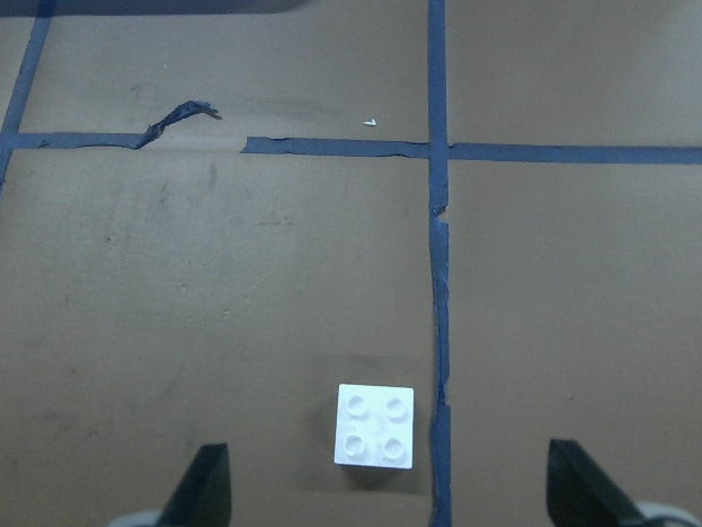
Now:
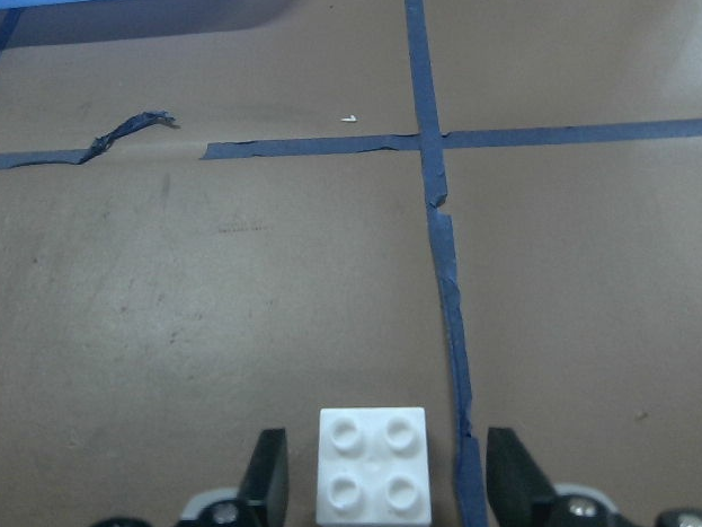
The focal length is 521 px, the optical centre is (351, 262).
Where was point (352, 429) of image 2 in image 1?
[361, 401]
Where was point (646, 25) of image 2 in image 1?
[644, 42]
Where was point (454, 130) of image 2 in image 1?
[460, 141]
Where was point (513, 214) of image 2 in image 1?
[499, 227]
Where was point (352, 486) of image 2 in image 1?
[359, 441]
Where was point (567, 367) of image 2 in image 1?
[522, 357]
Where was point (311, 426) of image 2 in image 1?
[329, 390]
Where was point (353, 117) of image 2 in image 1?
[373, 121]
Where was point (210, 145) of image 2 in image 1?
[249, 138]
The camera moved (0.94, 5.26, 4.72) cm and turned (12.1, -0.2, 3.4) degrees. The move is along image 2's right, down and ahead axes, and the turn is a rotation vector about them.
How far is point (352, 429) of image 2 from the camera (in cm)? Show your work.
In image 1: (361, 401)
Lens distortion: small
Without the rotation = (361, 401) rotated by (-12.1, 0.2, -3.4) degrees = (376, 527)
Parallax in y = 527 − 429 = 98 px
Pixels from centre = 527 − 262 = 265 px
Depth = (focal length × move down − pixels from centre × move ahead) ÷ parallax = (521 × 5.26 − 265 × 4.72) ÷ 98 = (2740.46 − 1250.8) ÷ 98 = 1489.66 ÷ 98 = 15.2 cm
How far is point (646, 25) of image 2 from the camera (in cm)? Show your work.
In image 1: (644, 42)
Lens distortion: small
Without the rotation = (644, 42) rotated by (-12.1, 0.2, -3.4) degrees = (618, 147)
Parallax in y = 147 − 25 = 122 px
Pixels from centre = 147 − 262 = -115 px
Depth = (focal length × move down − pixels from centre × move ahead) ÷ parallax = (521 × 5.26 − (-115) × 4.72) ÷ 122 = (2740.46 − (-542.8)) ÷ 122 = 3283.26 ÷ 122 = 26.9 cm
